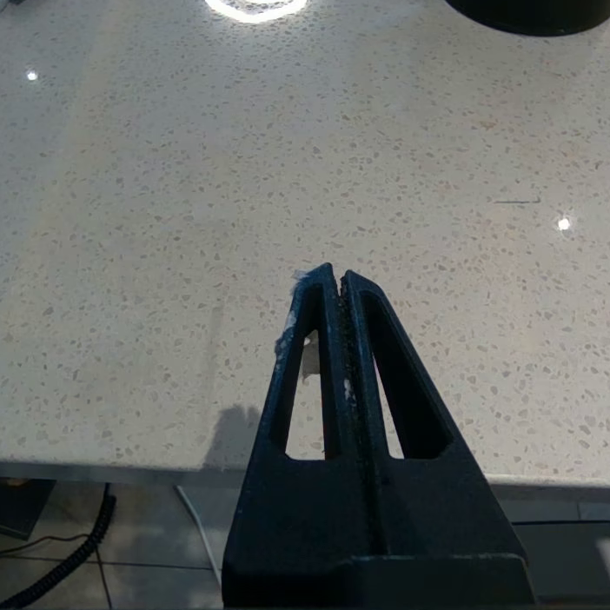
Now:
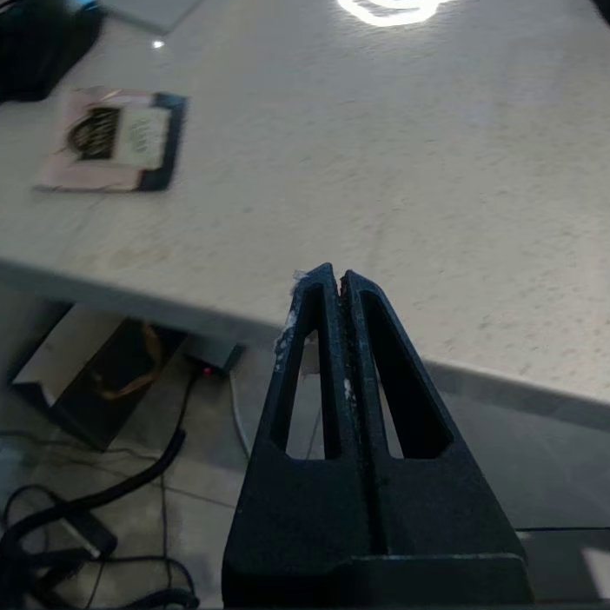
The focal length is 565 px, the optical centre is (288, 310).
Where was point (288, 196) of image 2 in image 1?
[98, 283]
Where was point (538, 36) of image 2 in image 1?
[377, 29]
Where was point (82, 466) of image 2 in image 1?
[7, 559]
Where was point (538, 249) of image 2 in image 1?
[411, 295]
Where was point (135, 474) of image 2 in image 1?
[67, 556]
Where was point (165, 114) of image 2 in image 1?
out of view
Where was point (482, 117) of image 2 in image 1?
[326, 138]
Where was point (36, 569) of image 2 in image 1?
out of view
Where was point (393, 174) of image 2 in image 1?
[227, 229]
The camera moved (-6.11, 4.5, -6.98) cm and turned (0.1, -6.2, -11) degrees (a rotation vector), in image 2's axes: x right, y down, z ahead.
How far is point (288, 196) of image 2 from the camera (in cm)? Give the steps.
Match in image 1: (98, 283)
Lens distortion: small
Without the rotation = (98, 283) rotated by (-0.1, 6.2, 11) degrees = (172, 256)
Shift in x = 172 − 288 = -116 px
Pixels from centre = 172 − 288 = -116 px
Depth = (focal length × move right − pixels from centre × move ahead) / shift = (565 × (-6.11) − (-116) × (-6.98)) / (-116) = (-3452.15 − 809.68) / (-116) = -4261.83 / (-116) = 36.7 cm
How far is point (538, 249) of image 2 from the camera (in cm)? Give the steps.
Match in image 1: (411, 295)
Lens distortion: small
Without the rotation = (411, 295) rotated by (-0.1, 6.2, 11) degrees = (477, 326)
Shift in y = 326 − 249 = 77 px
Pixels from centre = 326 − 310 = 16 px
Depth = (focal length × move down − pixels from centre × move ahead) / shift = (565 × 4.5 − 16 × (-6.98)) / 77 = (2542.5 − (-111.68)) / 77 = 2654.18 / 77 = 34.5 cm
